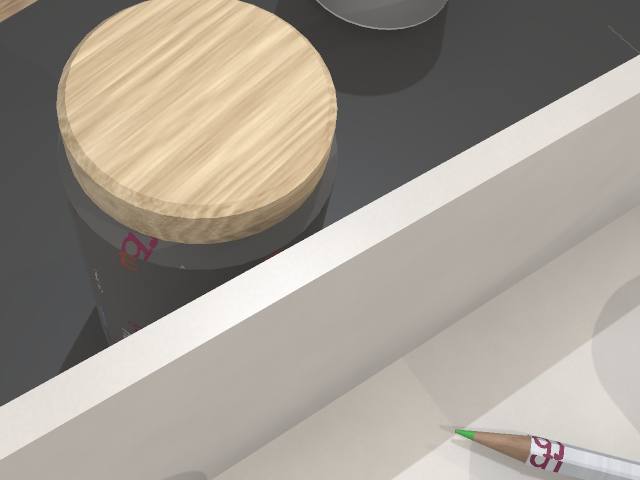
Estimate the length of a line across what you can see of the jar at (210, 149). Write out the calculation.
Physical size ≈ 6.3 cm
Opposite edges: (64, 191), (336, 114)
Size in the image = √((336 − 64)² + (191 − 114)²) = 283 px
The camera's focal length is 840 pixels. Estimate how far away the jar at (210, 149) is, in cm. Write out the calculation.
Distance from the camera = focal length × physical size ÷ size in the image = 840 × 6.3 ÷ 283 = 18.7 cm
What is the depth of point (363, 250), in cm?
16.4
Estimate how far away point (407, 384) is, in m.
0.276
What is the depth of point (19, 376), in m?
0.265
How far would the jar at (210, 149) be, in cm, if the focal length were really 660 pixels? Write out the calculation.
Distance from the camera = focal length × physical size ÷ size in the image = 660 × 6.3 ÷ 283 = 14.7 cm
